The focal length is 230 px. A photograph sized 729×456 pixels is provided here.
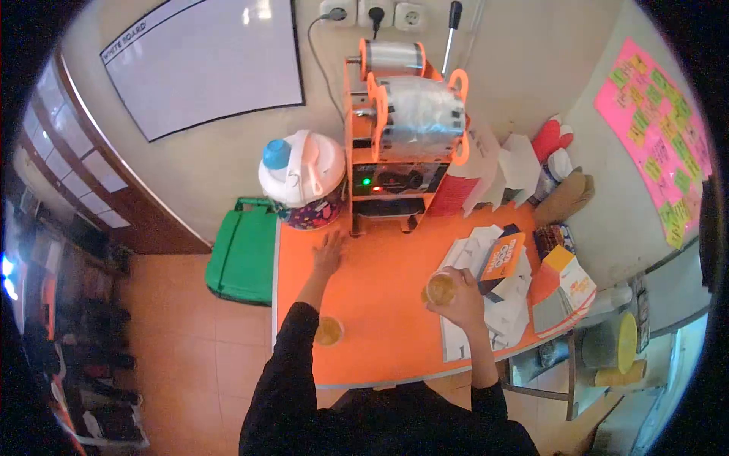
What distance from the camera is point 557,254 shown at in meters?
0.559

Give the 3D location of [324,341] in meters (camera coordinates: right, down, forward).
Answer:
(-0.095, 0.273, 0.541)

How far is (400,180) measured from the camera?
47.7cm

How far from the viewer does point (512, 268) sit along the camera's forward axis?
1.802ft

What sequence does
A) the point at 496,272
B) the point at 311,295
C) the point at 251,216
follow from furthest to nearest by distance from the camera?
the point at 251,216, the point at 496,272, the point at 311,295

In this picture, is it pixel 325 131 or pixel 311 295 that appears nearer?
pixel 311 295

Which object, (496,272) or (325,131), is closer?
(496,272)

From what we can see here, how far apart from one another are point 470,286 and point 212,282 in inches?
39.68

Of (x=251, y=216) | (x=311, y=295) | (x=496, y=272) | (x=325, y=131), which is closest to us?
(x=311, y=295)

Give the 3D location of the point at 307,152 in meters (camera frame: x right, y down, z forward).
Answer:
(-0.146, -0.219, 0.589)

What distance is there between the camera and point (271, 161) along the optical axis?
0.561m

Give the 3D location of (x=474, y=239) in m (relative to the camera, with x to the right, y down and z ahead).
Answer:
(0.396, 0.023, 0.752)

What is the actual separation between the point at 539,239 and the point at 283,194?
3.069 feet

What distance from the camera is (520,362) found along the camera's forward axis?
1.157 m

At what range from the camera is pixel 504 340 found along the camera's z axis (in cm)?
61.0

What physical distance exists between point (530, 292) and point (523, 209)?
333 mm

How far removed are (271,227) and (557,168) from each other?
4.058 feet

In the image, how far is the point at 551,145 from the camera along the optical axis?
658mm

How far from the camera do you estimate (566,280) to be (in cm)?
50.7

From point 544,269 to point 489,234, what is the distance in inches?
9.88

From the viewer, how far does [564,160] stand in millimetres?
631

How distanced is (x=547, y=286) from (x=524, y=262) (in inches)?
5.79

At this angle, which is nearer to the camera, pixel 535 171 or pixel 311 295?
pixel 311 295
